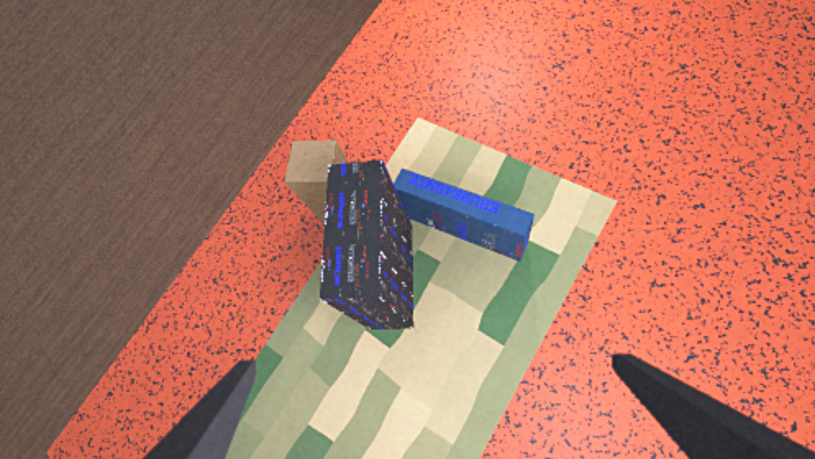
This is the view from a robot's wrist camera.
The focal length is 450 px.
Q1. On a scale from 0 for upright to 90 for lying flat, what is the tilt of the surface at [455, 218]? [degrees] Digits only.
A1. 1

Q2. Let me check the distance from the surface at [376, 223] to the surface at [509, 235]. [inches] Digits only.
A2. 6.9

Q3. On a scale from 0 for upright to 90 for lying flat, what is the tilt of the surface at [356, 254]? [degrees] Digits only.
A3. 90

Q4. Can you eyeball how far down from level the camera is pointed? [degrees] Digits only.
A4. 67

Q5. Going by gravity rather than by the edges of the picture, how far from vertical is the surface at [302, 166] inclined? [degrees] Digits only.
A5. 90

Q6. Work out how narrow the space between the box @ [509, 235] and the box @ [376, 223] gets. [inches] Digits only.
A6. 0.4

